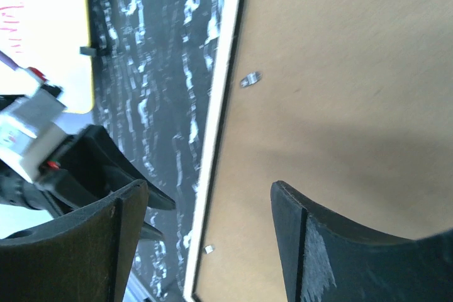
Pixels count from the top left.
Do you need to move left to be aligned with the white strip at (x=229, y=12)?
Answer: No.
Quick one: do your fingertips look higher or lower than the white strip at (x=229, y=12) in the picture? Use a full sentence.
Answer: In the picture, the fingertips appear lower than the white strip at (x=229, y=12).
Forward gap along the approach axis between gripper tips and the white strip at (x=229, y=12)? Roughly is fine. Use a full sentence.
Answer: For the fingertips to be even with the white strip at (x=229, y=12), the arm must advance 14 cm.
